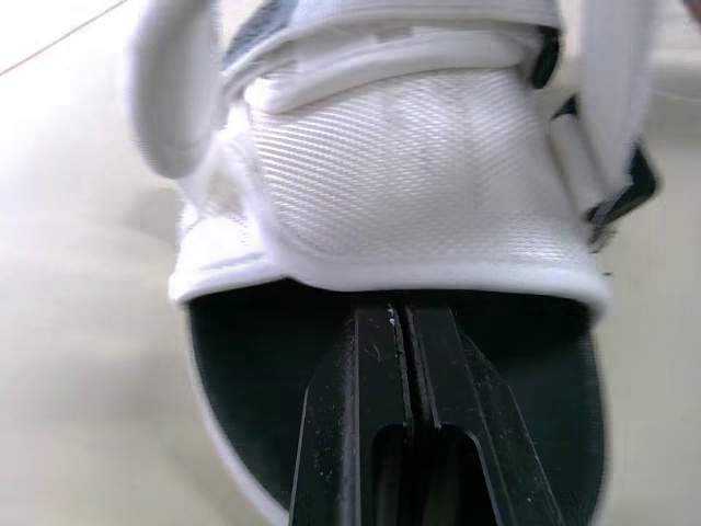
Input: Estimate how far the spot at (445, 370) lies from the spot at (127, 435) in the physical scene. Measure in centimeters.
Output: 8.4
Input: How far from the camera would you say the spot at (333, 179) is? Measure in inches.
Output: 3.4
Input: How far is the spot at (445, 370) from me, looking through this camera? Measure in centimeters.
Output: 6.4
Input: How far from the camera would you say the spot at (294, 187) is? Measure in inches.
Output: 3.4
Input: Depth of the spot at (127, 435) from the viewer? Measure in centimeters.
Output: 10.4
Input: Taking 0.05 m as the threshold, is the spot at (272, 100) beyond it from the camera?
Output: Yes.
